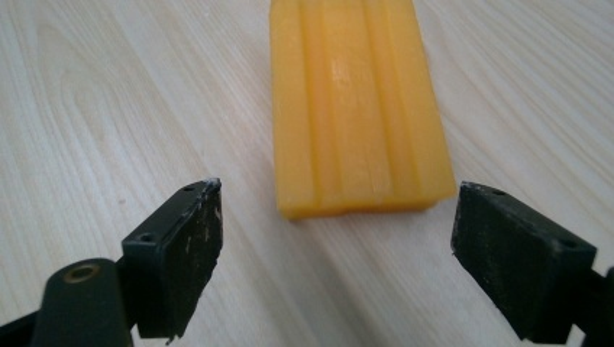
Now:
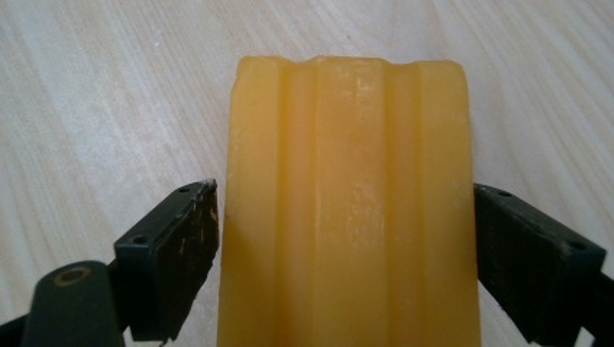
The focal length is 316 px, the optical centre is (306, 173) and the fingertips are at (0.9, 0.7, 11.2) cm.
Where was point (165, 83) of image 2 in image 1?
[216, 39]
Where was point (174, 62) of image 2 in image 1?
[219, 24]
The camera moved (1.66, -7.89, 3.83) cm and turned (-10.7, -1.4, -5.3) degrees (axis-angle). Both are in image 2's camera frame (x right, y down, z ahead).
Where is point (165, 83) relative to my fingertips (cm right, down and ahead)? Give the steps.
Match in image 1: (216, 39)
Lens distortion: small
With the camera's turn undone = (216, 39) rotated by (10.7, 1.4, 5.3) degrees = (232, -45)
Disparity in y = -45 - 83 = -128 px
Pixels from centre = -45 - 173 = -218 px
Depth = (focal length × move down - pixels from centre × move ahead) / disparity = (316 × (-7.89) - (-218) × 3.83) / (-128) = (-2493.24 - (-834.94)) / (-128) = -1658.3 / (-128) = 13.0 cm
Right of the camera = (x - centre x) × depth / focal length = (165 - 306) × 13.0 / 316 = -5.8 cm
Down from the camera = (y - centre y) × depth / focal length = (83 - 173) × 13.0 / 316 = -3.7 cm
Offset = (right, down, depth) - fingertips = (-5.8, -3.7, 13.0) - (0.9, 0.7, 11.2) = (-6.7, -4.4, 1.8) cm
Between the fingers? no
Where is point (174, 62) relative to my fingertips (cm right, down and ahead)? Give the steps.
Match in image 1: (219, 24)
Lens distortion: small
With the camera's turn undone = (219, 24) rotated by (10.7, 1.4, 5.3) degrees = (236, -63)
Disparity in y = -63 - 62 = -125 px
Pixels from centre = -63 - 173 = -236 px
Depth = (focal length × move down - pixels from centre × move ahead) / disparity = (316 × (-7.89) - (-236) × 3.83) / (-125) = (-2493.24 - (-903.88)) / (-125) = -1589.36 / (-125) = 12.7 cm
Right of the camera = (x - centre x) × depth / focal length = (174 - 306) × 12.7 / 316 = -5.3 cm
Down from the camera = (y - centre y) × depth / focal length = (62 - 173) × 12.7 / 316 = -4.5 cm
Offset = (right, down, depth) - fingertips = (-5.3, -4.5, 12.7) - (0.9, 0.7, 11.2) = (-6.2, -5.2, 1.5) cm
Between the fingers? no
